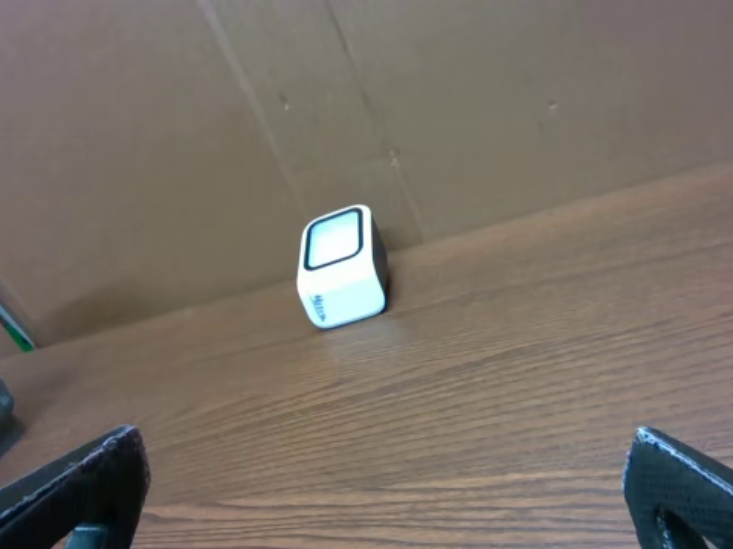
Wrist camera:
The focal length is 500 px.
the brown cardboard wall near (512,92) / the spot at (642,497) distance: 52.3 centimetres.
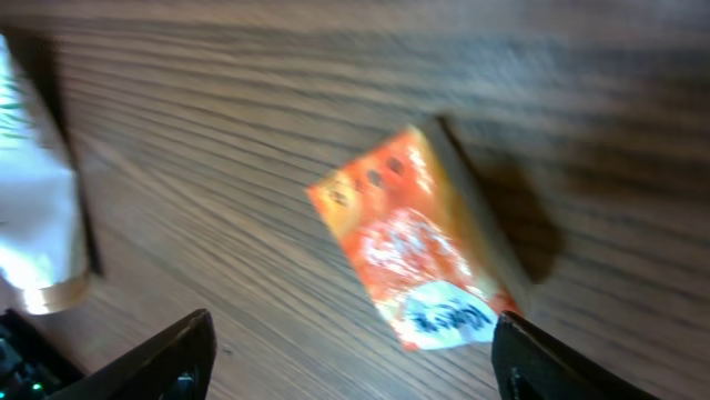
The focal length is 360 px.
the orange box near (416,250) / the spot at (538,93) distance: 6.0 centimetres.
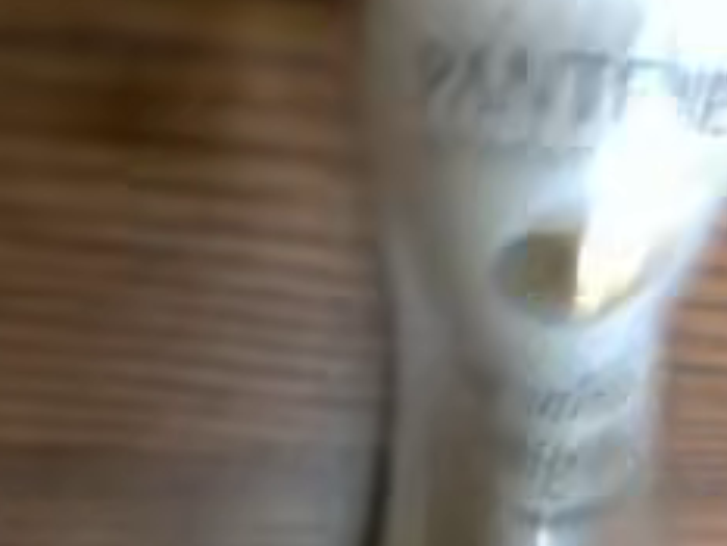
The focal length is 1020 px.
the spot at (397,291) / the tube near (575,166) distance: 6.0 centimetres.
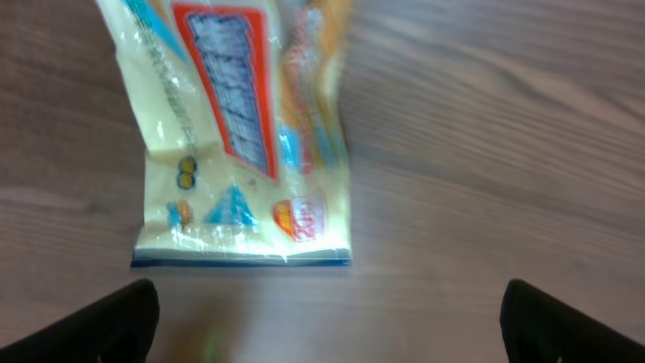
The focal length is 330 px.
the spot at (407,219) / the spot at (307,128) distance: 11.4 centimetres.
